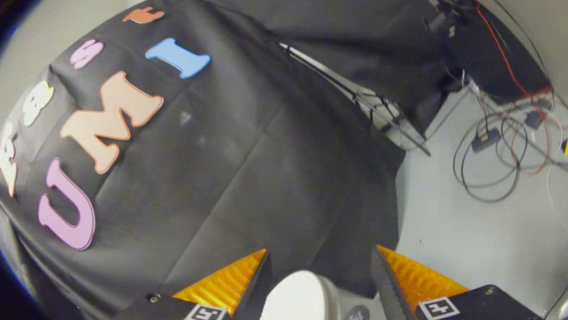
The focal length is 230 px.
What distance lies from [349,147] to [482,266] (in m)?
0.774

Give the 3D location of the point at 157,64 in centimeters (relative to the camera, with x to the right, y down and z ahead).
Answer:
(-55.6, -45.8, 78.7)

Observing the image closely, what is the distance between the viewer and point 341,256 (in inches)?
32.61

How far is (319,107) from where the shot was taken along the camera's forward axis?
1.003 meters

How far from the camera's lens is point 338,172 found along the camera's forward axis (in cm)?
92.3

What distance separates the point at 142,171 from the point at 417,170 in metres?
1.214

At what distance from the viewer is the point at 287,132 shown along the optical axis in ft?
2.896

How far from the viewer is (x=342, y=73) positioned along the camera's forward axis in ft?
3.487

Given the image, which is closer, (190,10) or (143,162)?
(143,162)

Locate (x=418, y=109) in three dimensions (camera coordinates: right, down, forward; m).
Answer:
(0.760, -0.345, 1.128)

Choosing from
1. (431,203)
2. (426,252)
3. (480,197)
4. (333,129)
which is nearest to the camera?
(480,197)

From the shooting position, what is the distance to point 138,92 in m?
0.735

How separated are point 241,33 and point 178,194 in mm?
873

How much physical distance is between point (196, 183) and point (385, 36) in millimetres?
1039

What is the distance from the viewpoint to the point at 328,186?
0.886 meters

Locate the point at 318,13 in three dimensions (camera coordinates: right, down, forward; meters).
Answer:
(0.122, -0.760, 0.831)

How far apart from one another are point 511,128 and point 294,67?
98.7cm

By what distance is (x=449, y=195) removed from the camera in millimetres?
708

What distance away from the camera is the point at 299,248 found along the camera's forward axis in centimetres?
78.4

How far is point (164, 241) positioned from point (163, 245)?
16 mm

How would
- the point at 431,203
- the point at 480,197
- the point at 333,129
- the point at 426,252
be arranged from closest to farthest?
the point at 480,197 < the point at 426,252 < the point at 431,203 < the point at 333,129

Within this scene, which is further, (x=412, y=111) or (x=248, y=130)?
(x=412, y=111)

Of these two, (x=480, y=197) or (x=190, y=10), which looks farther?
(x=190, y=10)
